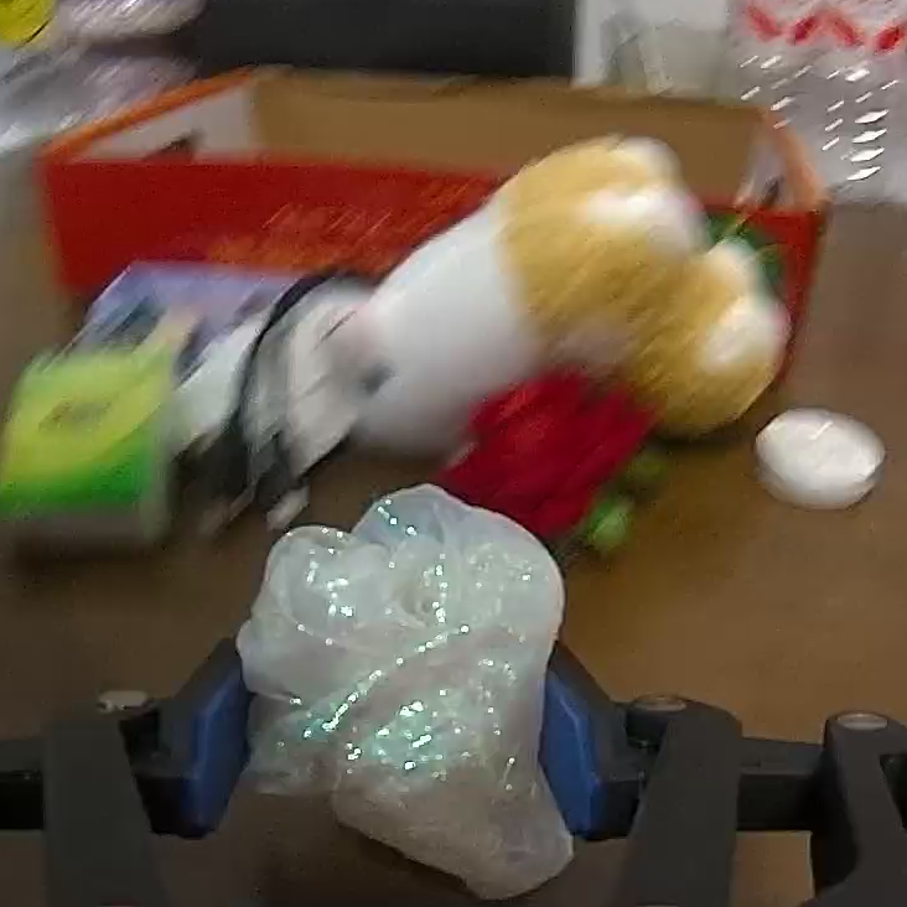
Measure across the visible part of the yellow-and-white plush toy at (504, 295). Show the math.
True size ≈ 12.2 cm
Opposite edges: (360, 304), (765, 280)
Apparent size = √((765 − 360)² + (304 − 280)²) = 406 px
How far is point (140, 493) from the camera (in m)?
0.241
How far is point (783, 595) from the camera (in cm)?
23.2
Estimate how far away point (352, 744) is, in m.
0.119
